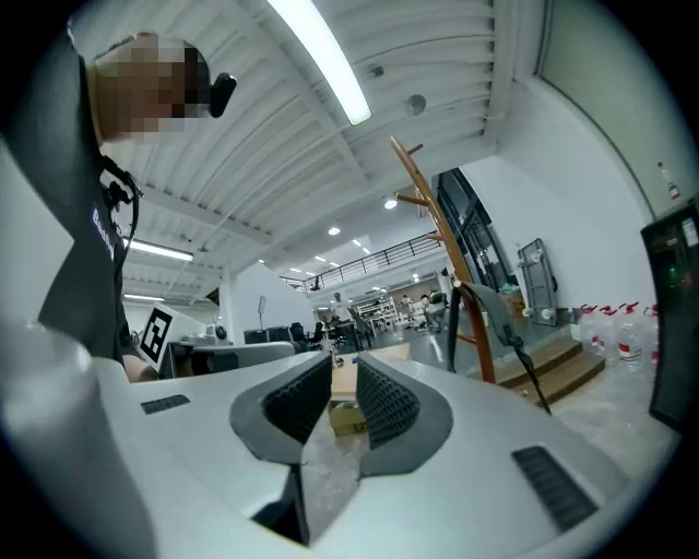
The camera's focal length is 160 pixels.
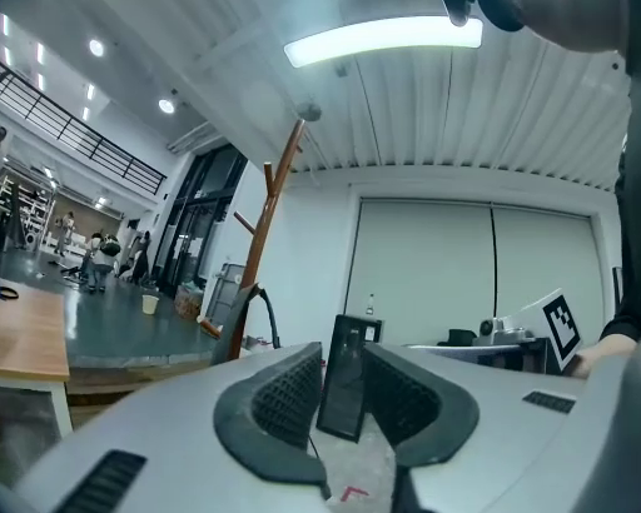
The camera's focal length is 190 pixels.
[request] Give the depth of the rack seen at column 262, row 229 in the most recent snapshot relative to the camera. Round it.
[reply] Depth: 0.5 m.
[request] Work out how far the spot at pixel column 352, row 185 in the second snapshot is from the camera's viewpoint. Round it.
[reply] It's 2.4 m away.
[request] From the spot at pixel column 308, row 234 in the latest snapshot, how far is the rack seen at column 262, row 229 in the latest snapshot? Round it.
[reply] Around 2.0 m, point to point.
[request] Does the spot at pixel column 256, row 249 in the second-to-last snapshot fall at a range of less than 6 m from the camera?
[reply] Yes.
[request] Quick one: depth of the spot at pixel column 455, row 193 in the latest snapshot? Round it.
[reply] I'd estimate 1.9 m.
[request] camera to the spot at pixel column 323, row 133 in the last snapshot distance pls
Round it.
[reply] 1.9 m from the camera.
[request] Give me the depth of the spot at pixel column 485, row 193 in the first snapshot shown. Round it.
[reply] I'd say 2.2 m.
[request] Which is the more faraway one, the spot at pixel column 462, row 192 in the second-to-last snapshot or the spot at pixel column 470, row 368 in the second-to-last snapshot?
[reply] The spot at pixel column 462, row 192 in the second-to-last snapshot, I'd say.
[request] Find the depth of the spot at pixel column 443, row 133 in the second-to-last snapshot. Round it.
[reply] Its depth is about 1.5 m.
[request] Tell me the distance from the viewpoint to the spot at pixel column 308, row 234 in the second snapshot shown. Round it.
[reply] That's 2.5 m.
